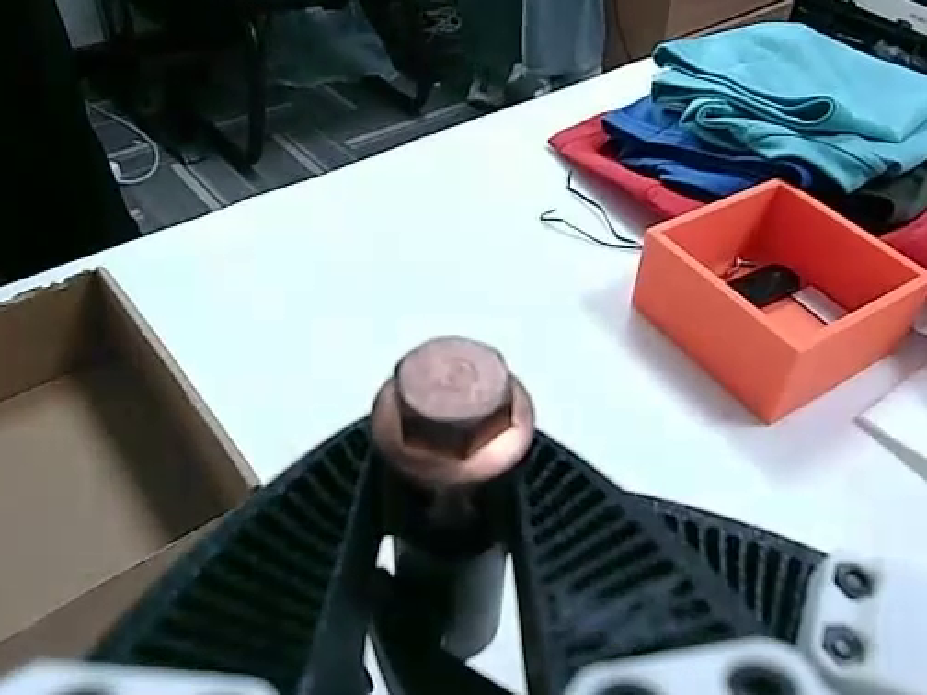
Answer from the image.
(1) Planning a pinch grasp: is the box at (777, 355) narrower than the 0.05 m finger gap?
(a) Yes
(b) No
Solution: (b)
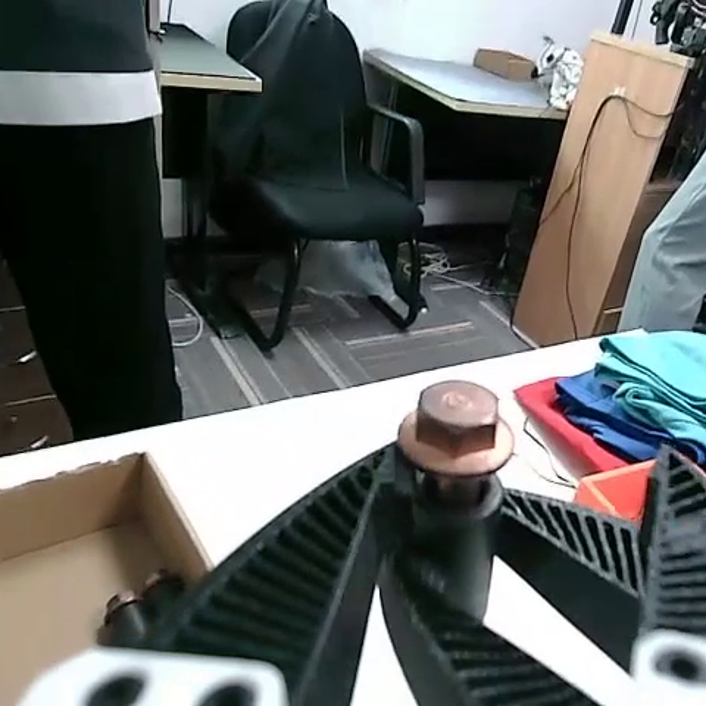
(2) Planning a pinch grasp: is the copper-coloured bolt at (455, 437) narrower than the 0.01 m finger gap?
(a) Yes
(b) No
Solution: (b)
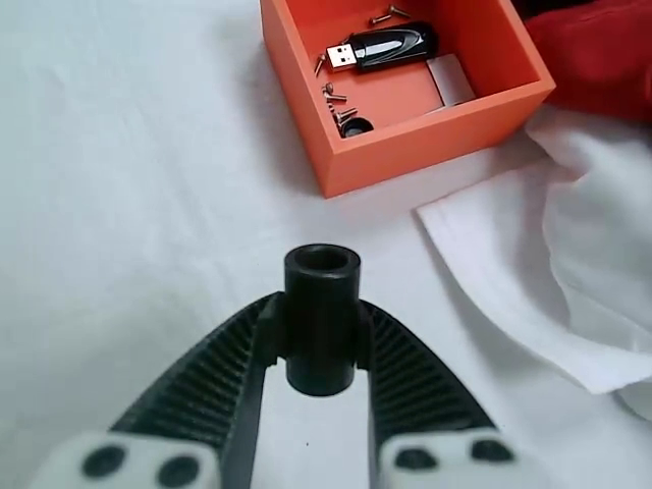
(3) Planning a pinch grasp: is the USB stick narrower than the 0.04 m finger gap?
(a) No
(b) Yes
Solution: (b)
